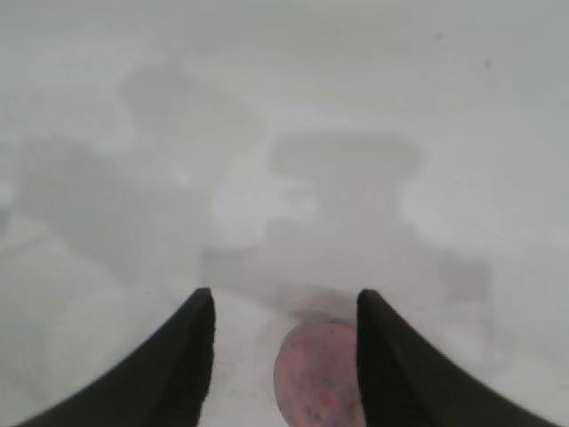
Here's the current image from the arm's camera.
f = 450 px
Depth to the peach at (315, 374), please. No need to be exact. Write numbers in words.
Eight inches.

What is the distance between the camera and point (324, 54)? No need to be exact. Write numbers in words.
Ten inches.

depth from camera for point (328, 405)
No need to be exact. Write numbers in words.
Eight inches.

